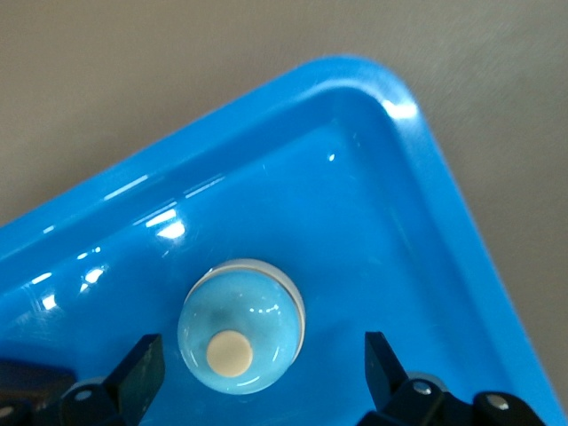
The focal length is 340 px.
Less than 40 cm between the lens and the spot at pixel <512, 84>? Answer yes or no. yes
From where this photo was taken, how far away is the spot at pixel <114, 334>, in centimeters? 19.4
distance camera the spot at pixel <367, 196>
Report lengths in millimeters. 177
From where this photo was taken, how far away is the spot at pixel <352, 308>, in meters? 0.183
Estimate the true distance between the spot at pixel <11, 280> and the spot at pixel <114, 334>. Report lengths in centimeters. 6.2
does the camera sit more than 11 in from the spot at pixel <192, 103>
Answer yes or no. no
